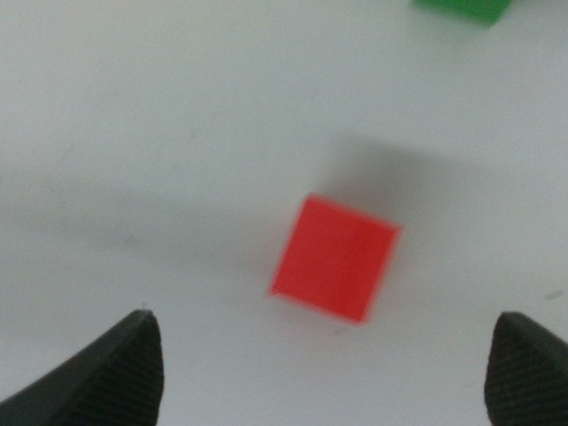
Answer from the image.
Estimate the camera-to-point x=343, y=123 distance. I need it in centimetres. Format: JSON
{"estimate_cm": 32}
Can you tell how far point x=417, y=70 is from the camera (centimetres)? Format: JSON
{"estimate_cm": 32}
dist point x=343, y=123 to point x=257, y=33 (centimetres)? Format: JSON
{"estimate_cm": 7}
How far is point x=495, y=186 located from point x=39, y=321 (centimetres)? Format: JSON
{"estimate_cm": 28}
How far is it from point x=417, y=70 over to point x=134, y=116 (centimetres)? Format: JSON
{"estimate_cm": 17}
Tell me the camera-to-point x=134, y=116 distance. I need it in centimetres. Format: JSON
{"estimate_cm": 32}
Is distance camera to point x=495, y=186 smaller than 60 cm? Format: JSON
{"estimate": true}
